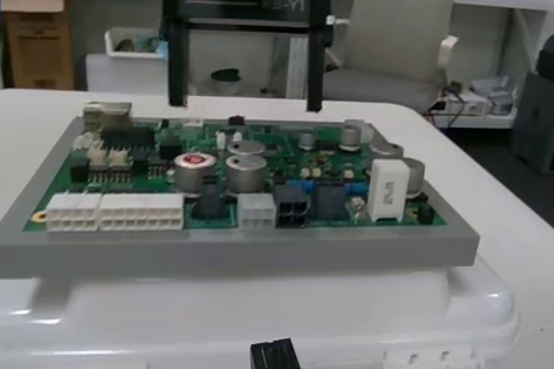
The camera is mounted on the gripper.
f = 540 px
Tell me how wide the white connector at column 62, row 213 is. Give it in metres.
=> 0.019m
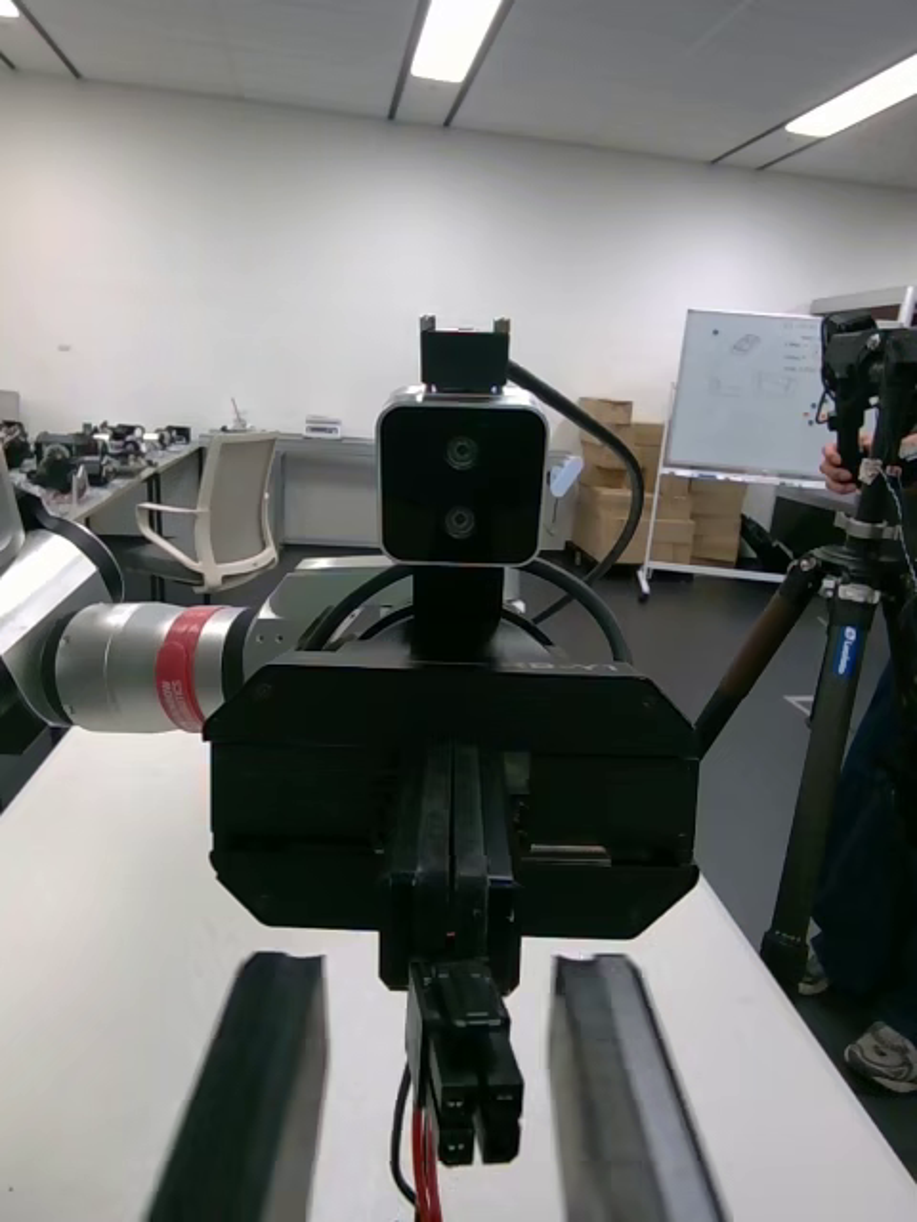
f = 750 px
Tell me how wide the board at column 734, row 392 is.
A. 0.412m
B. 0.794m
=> B
